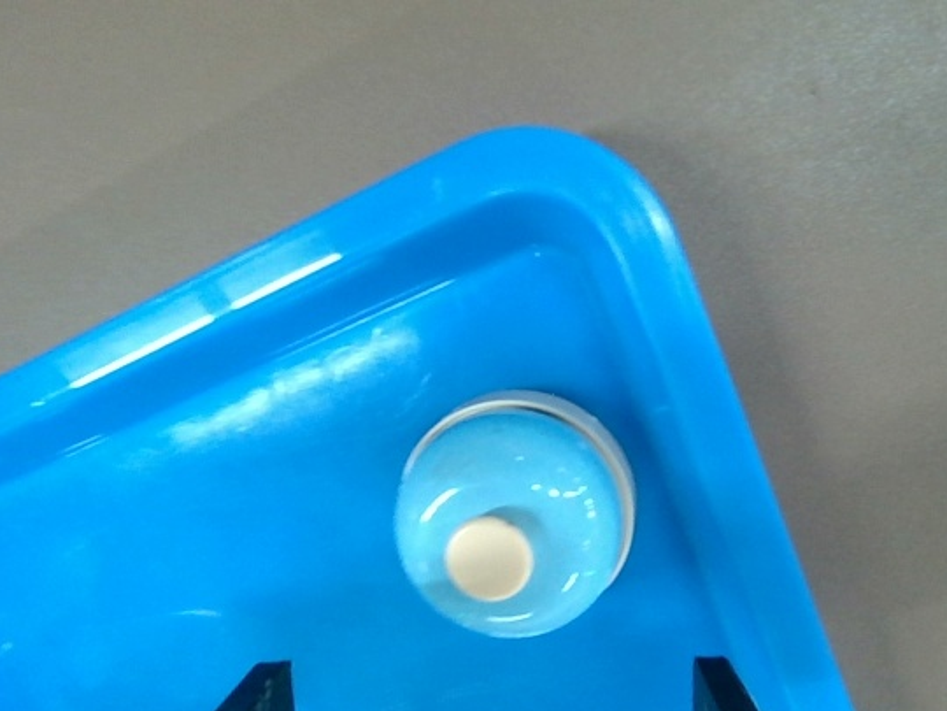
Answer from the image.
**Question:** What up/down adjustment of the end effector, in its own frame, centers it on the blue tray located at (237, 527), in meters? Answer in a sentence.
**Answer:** The up/down offset of the blue tray located at (237, 527) from the tool axis, in the gripper's frame, is 0.022 m up.

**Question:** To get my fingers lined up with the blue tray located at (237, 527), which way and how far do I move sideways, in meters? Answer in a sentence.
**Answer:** The side offset from the fingertips to the blue tray located at (237, 527) works out to 0.083 m to the left.

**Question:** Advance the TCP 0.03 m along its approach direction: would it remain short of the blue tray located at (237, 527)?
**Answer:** yes

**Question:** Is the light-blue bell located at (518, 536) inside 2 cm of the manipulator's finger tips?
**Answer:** no

